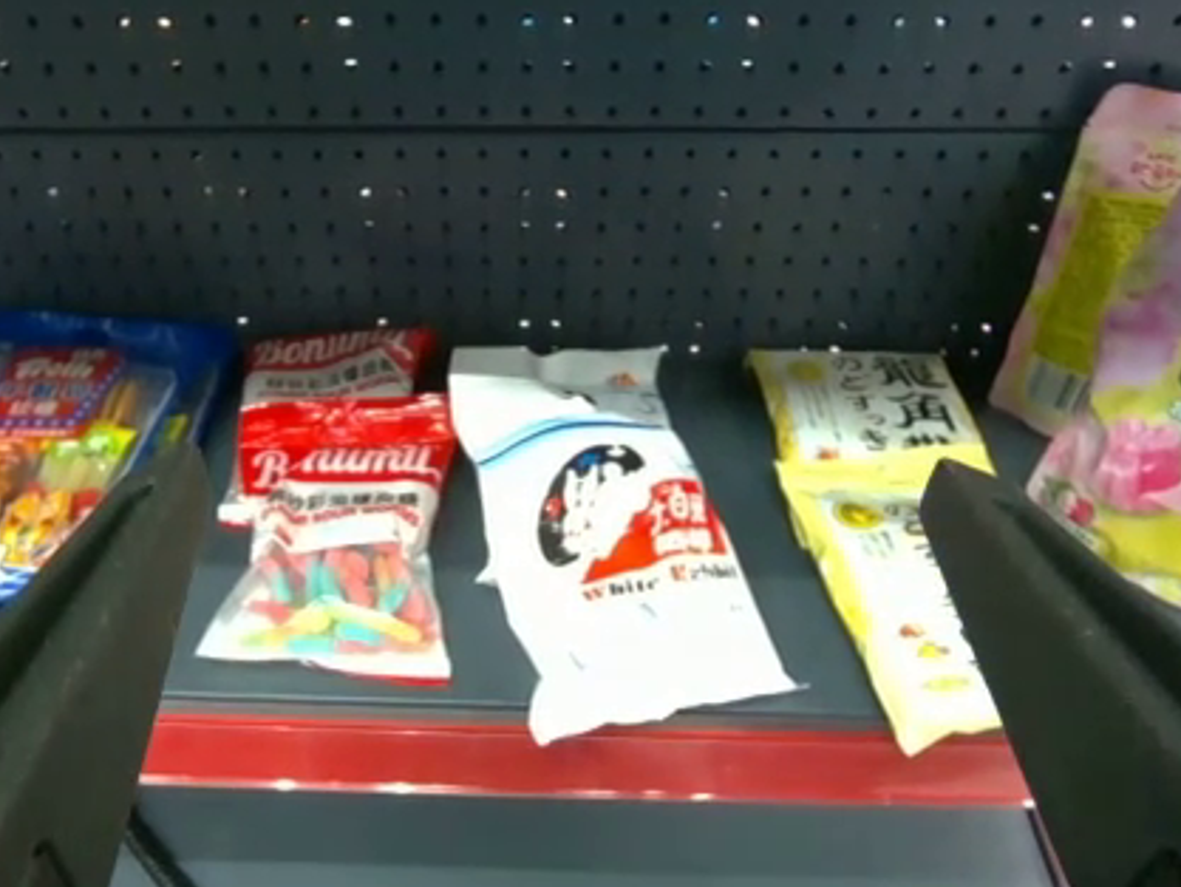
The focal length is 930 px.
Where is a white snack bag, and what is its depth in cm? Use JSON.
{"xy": [632, 619], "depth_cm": 42.2}
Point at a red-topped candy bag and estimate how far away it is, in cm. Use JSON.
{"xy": [329, 607], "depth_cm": 44.6}
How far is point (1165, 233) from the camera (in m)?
0.441
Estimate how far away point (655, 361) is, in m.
0.576
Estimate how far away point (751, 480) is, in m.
0.531
